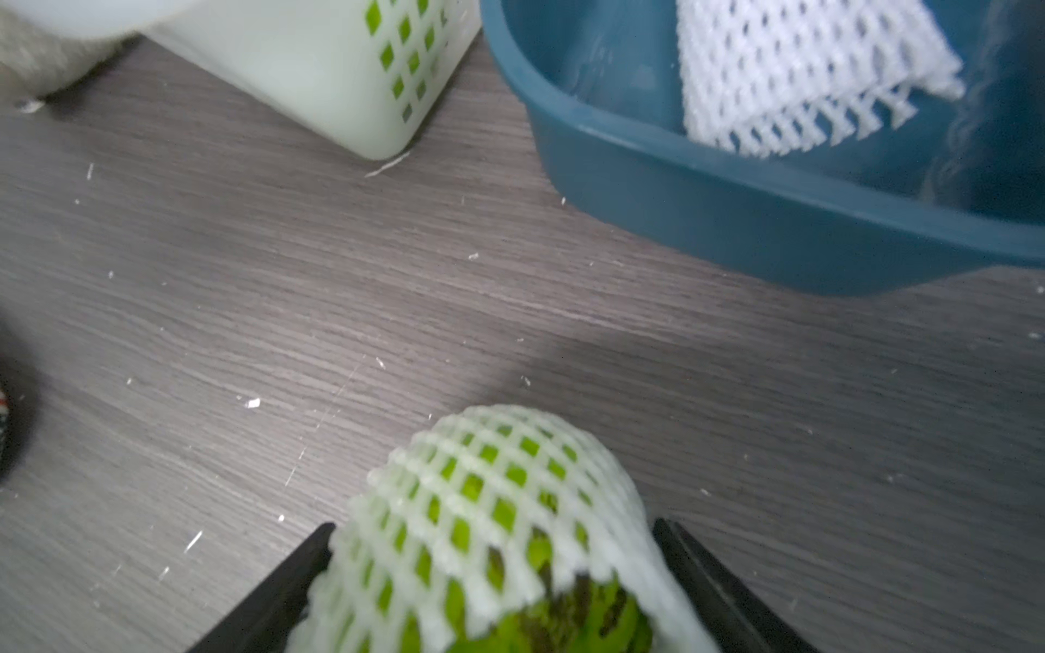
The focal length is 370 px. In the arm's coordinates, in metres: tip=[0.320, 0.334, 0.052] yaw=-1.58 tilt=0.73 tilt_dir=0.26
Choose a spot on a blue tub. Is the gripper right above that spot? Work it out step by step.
Blue tub: pixel (836, 205)
Where the gripper would land: (529, 508)
Offset right in the image ≈ 0.068 m
Offset up in the image ≈ 0.064 m
Image right, in the arm's axes = (cos(yaw), sin(yaw)) = (cos(-1.58), sin(-1.58)) = (-0.009, -1.000)
Image up, in the arm's axes = (-sin(yaw), cos(yaw)) = (1.000, -0.009)
Move = offset right * image right + offset up * image up = 0.068 * (-0.009, -1.000) + 0.064 * (1.000, -0.009) = (0.063, -0.069) m
Target = tip + move = (0.320, 0.334) + (0.063, -0.069) = (0.383, 0.265) m
Distance to move = sqrt(0.063^2 + (-0.069)^2) = 0.093 m
Lined up (within 0.02 m)? 0.093 >= 0.02, so no
